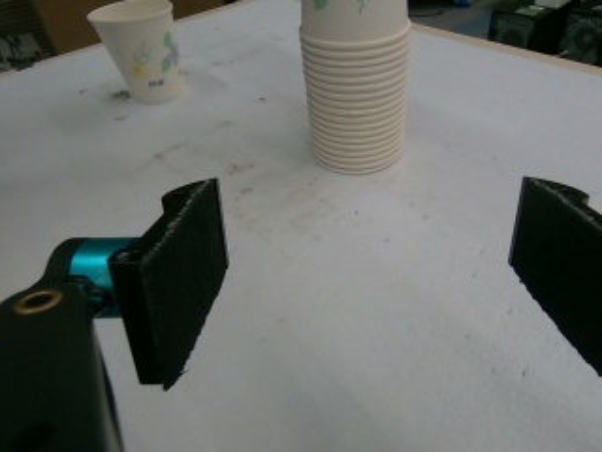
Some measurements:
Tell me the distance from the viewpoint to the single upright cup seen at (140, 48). 384mm
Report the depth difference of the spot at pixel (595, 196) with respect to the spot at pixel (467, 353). 66mm
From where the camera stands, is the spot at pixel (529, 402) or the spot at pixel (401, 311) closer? the spot at pixel (529, 402)
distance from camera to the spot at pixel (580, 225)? 79mm
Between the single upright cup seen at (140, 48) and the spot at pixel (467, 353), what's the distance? 372mm
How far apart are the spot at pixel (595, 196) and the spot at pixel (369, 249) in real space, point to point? 157mm
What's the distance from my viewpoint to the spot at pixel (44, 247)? 280mm
